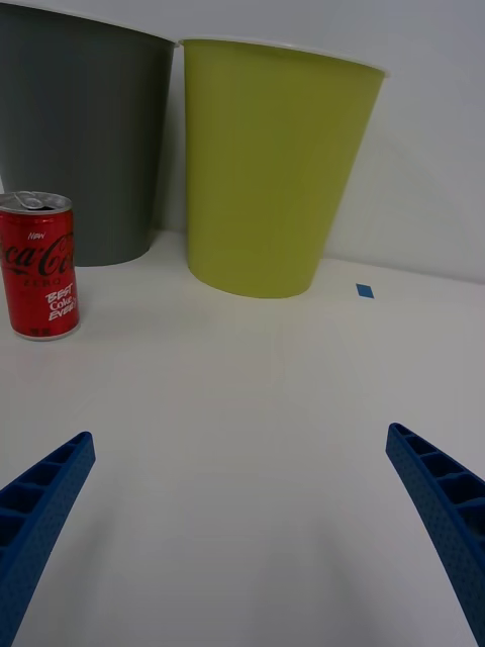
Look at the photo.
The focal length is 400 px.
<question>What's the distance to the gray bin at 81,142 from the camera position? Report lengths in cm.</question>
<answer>36.8 cm</answer>
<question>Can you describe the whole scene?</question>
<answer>A white surface stretches toward a plain pale wall, with a dark gray bin and a yellow-green bin standing side by side at the back. A red Coca-Cola Zero can stands at the left in front of the gray bin, and a small blue mark is on the surface to the right. Two blue gripper fingers reach in from the lower left and lower right, with nothing between them.</answer>
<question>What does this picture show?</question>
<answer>It shows a red Coca-Cola Zero can and two large bins, one dark gray and one yellow-green, on a white surface, with blue gripper fingers in the foreground.</answer>
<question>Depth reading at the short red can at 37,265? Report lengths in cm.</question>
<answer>27.9 cm</answer>
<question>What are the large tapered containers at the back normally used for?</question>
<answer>They are normally used for holding trash or recycling.</answer>
